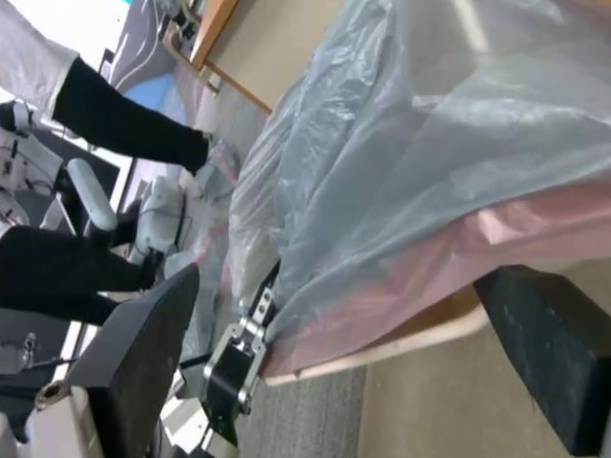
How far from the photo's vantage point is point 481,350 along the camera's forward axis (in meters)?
0.49

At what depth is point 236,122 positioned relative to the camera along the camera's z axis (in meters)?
1.60

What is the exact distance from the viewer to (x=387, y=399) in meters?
0.59

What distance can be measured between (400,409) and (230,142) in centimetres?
127.9

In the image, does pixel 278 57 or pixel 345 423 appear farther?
pixel 345 423

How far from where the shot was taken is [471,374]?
49.1 cm

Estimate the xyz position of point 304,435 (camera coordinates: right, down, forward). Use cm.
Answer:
(-0.3, 33.4, 73.0)

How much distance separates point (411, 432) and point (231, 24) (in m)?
0.52

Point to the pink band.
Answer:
[417, 279]

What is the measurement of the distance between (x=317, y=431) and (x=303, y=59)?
54.6 centimetres

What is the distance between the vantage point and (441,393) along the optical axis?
20.38 inches

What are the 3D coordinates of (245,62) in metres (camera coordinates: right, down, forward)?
(-0.085, -0.177, 0.480)

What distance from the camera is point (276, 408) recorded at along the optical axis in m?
0.83

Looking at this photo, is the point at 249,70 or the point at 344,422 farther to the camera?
the point at 344,422

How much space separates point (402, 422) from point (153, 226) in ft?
5.52

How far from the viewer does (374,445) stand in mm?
587

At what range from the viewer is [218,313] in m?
1.27
